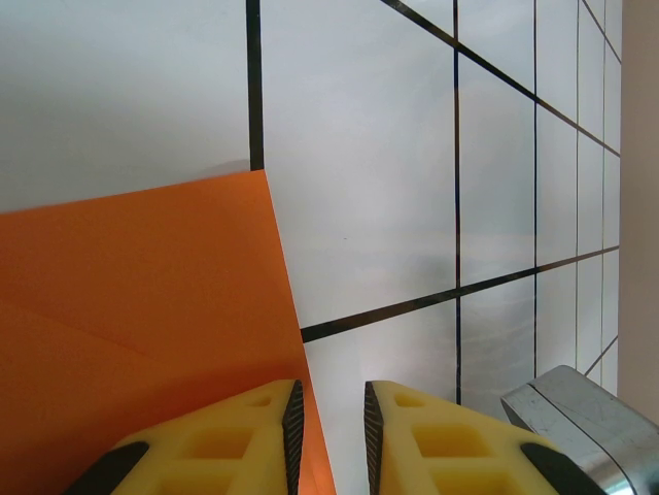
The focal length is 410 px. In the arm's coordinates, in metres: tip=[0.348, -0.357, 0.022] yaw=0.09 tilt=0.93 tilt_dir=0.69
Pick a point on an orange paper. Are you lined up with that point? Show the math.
Orange paper: at (147, 309)
Where the gripper would land, going straight down: (298, 387)
Gap right in the image ~ -0.037 m
Gap up in the image ~ 0.023 m
Image right, in the arm's axes = (cos(yaw), sin(yaw)) = (cos(0.09), sin(0.09)) = (0.996, 0.090)
Image up, in the arm's axes = (-sin(yaw), cos(yaw)) = (-0.090, 0.996)
Move = gap right * image right + gap up * image up = -0.037 * (0.996, 0.090) + 0.023 * (-0.090, 0.996) = (-0.039, 0.020) m
New position = tip + move = (0.348, -0.357) + (-0.039, 0.020) = (0.309, -0.337) m
Length of the move = sqrt((-0.039)**2 + 0.020**2) = 0.044 m
Lined up (within 0.02 m)? 0.044 >= 0.02, so no
